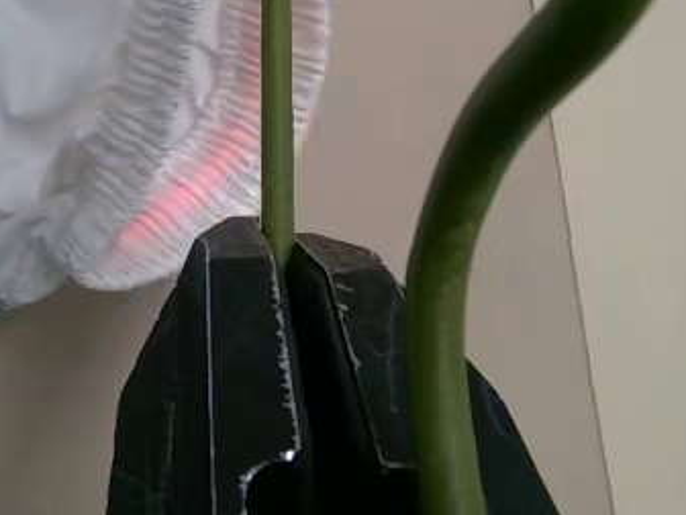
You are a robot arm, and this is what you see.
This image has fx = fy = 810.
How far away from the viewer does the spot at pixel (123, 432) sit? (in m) Estimated at 0.064m.
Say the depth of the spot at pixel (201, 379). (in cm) Somewhere near 6.3cm.
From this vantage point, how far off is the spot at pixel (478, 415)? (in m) It's 0.066m away.
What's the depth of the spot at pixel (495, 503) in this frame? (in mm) Approximately 61mm.
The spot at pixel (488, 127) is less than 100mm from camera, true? Yes
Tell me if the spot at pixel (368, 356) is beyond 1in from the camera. Yes
